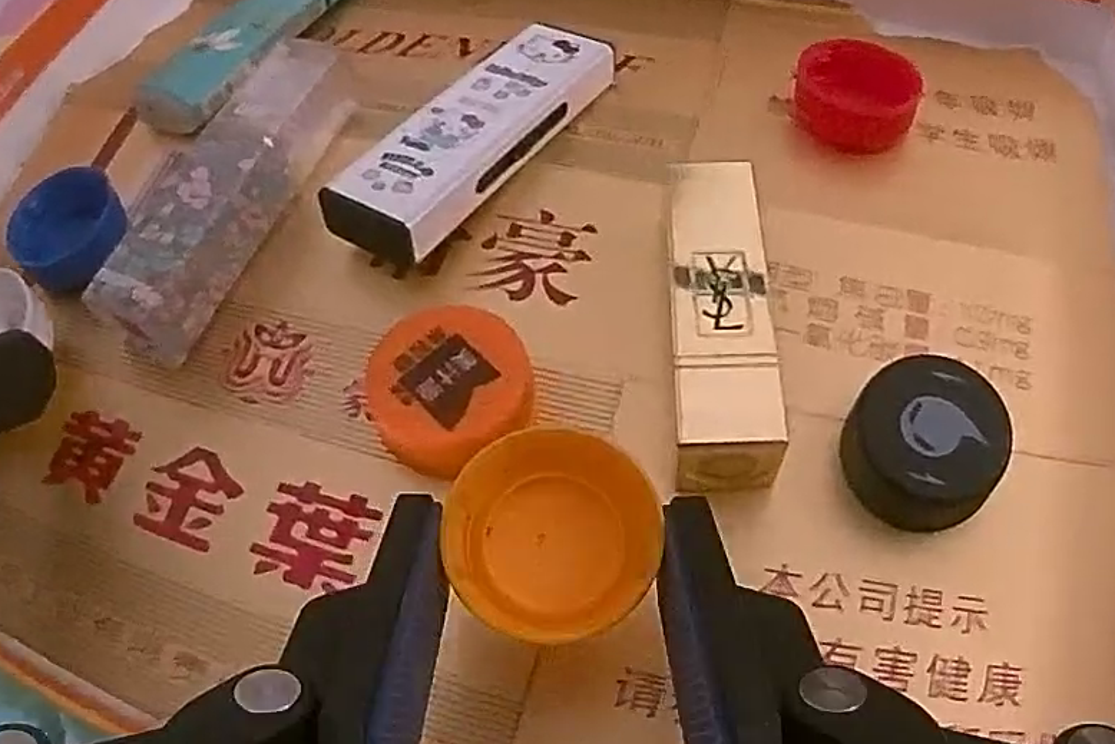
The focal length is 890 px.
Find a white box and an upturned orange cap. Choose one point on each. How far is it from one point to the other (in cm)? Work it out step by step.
White box: pixel (467, 144), depth ~ 18.2 cm
Upturned orange cap: pixel (553, 531), depth ~ 11.8 cm
Offset across the image ~ 6.6 cm
Depth offset = 18.2 - 11.8 = 6.4 cm
Total distance = sqrt(offset across the image**2 + depth offset**2) = sqrt(6.6**2 + 6.4**2) = 9.2 cm
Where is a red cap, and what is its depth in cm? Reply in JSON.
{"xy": [857, 93], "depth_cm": 20.0}
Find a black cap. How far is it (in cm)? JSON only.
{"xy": [926, 440], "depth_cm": 13.8}
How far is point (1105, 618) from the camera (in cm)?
12.6
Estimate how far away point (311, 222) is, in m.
0.19
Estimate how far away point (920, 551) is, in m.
0.14
